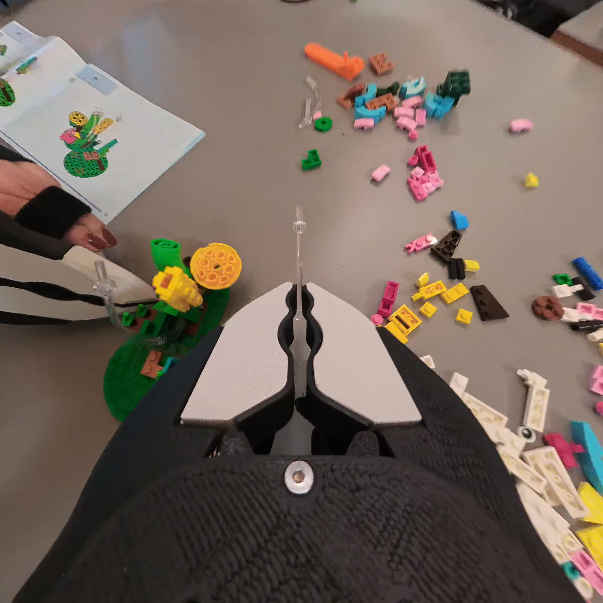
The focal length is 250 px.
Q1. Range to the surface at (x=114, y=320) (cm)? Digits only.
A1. 17.3

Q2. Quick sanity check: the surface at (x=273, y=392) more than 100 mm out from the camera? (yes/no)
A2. no

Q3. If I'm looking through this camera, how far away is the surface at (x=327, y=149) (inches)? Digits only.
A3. 8.9

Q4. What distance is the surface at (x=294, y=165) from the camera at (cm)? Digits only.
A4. 22.3

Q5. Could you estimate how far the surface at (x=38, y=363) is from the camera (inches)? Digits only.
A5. 7.3

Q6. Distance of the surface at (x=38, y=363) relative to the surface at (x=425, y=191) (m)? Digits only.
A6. 0.316

